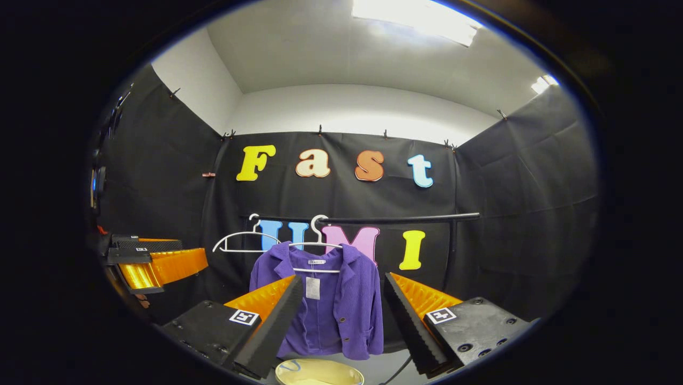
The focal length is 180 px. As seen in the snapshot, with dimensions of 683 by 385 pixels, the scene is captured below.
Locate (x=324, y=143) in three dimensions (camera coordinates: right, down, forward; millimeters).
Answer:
(-125, -401, 1175)

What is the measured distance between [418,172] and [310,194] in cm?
75.9

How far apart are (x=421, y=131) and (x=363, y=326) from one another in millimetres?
1917

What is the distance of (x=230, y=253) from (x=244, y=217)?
303 mm

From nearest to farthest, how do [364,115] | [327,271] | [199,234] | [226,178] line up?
[327,271]
[199,234]
[226,178]
[364,115]

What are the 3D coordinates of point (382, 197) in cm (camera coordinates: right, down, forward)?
(25.9, 3.4, 106.0)

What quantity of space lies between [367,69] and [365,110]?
0.740 meters

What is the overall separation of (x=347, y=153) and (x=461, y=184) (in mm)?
892

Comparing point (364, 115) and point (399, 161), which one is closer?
point (399, 161)

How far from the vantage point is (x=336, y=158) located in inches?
44.83

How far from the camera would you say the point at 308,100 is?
1699mm

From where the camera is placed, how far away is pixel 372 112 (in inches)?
65.35

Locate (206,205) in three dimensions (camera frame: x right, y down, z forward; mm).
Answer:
(-946, 97, 921)

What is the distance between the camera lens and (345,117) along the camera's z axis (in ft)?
5.298

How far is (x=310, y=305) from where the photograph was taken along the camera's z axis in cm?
43.0

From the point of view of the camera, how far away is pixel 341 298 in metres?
0.421

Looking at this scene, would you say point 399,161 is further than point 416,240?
Yes

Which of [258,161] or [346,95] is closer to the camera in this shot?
[258,161]

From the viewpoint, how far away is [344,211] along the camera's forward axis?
102.8 cm

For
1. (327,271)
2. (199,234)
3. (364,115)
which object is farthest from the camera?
(364,115)

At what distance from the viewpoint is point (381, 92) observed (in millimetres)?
1821

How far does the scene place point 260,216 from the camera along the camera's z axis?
26.11 inches

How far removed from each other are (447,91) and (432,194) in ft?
6.863
